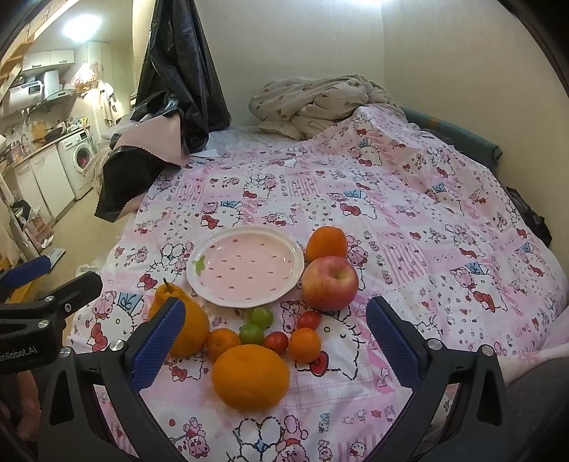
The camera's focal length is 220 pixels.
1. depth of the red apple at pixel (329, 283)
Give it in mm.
about 277 millimeters
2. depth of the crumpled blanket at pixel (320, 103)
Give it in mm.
about 888 millimeters
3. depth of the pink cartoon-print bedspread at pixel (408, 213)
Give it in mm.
about 479 millimeters
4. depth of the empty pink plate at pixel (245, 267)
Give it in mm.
about 388 millimeters
